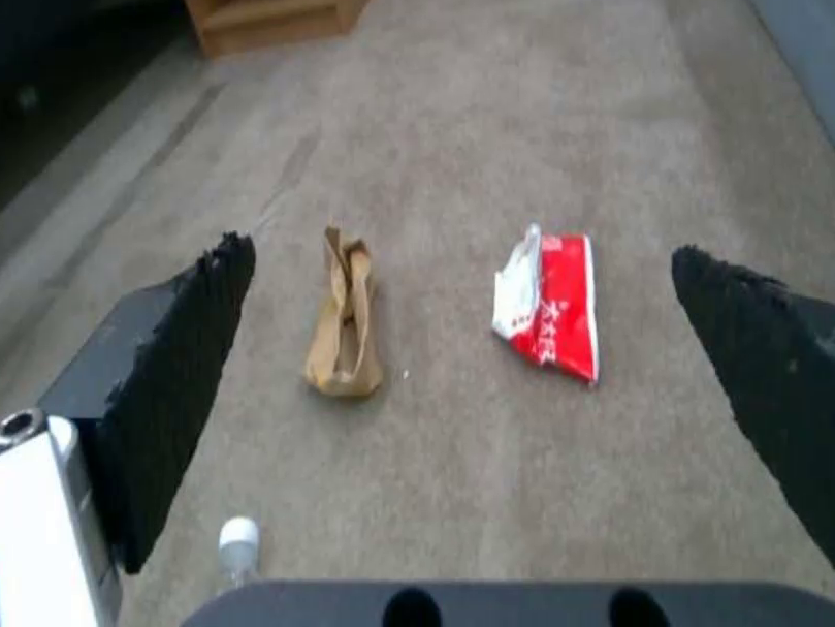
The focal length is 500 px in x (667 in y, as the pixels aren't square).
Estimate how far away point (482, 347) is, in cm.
53.3
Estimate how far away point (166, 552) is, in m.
0.466
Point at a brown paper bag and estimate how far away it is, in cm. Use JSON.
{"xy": [341, 367], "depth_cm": 50.1}
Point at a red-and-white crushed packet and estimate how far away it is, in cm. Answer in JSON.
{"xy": [543, 289], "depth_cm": 53.8}
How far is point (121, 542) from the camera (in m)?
0.073
